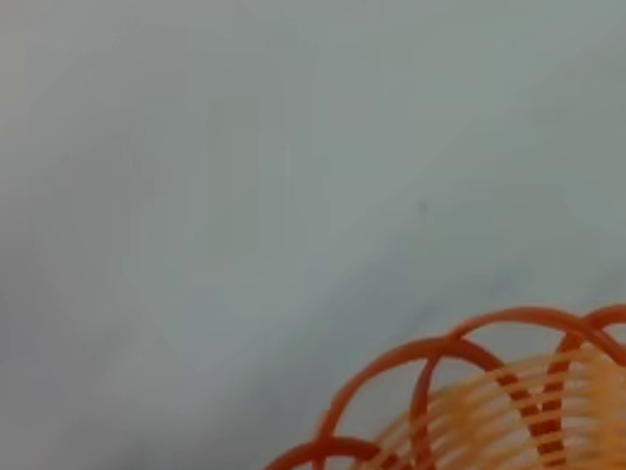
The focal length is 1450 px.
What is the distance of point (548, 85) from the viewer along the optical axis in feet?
1.222

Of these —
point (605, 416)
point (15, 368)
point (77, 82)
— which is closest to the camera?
point (605, 416)

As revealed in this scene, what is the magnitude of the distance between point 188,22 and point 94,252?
0.274 feet

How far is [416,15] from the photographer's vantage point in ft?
1.352

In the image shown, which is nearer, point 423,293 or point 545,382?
point 545,382

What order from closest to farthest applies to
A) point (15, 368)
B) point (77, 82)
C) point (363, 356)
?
point (363, 356) → point (15, 368) → point (77, 82)

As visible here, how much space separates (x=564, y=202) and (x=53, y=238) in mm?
160

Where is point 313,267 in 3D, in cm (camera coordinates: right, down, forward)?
(0.0, 0.8, 37.9)

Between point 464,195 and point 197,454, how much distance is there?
92mm

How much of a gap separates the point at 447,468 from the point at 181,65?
0.194 metres

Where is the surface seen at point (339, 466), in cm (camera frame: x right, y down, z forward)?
(0.6, 4.9, 30.9)

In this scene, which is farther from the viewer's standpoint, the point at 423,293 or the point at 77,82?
the point at 77,82

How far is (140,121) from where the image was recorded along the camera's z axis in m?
0.445

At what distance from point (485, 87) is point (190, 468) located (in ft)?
0.407

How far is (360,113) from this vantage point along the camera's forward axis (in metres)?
0.401

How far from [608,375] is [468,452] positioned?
0.035 metres

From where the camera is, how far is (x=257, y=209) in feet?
1.313

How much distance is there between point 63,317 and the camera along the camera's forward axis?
41.4cm

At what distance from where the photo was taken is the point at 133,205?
0.426m

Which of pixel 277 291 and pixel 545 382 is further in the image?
pixel 277 291

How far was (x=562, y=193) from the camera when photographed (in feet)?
1.152

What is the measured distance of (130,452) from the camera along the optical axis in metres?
0.376

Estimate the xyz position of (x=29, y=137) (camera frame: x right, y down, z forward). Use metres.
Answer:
(-0.087, -0.030, 0.467)
